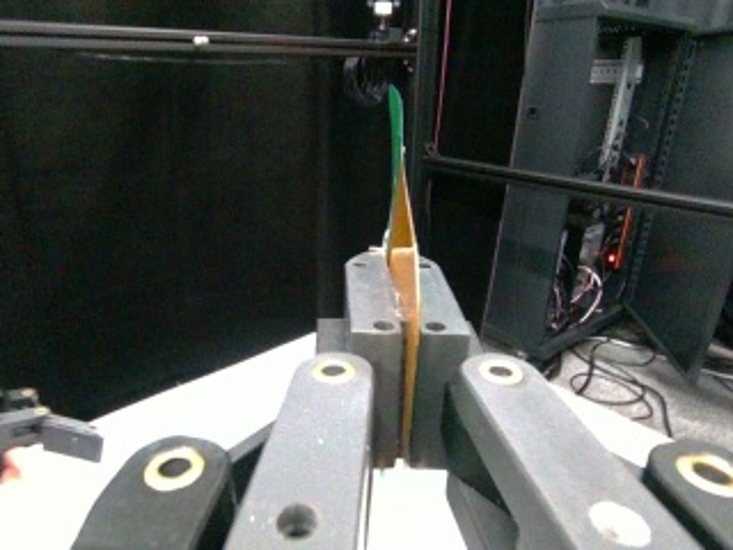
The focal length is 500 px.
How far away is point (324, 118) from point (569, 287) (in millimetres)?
1138

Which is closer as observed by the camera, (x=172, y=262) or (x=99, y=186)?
(x=99, y=186)

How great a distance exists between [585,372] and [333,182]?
3.752ft

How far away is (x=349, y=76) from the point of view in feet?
4.572

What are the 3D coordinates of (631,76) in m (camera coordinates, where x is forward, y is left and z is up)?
(1.810, -0.944, 0.709)

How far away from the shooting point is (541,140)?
152.5 centimetres

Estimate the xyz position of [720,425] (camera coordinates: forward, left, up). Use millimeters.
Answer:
(1569, -1087, -462)

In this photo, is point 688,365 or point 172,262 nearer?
point 172,262

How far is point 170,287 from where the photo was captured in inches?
50.76

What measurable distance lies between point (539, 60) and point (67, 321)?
1.445 metres

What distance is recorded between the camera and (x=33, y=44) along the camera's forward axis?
84.4 centimetres

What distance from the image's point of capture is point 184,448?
5.8 centimetres

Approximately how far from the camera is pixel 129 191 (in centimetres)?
115.1

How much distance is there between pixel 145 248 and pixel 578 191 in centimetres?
102.9

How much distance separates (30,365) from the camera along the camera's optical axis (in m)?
1.115

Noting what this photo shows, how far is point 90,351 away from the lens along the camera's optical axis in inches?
47.20

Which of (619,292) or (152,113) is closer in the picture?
(152,113)
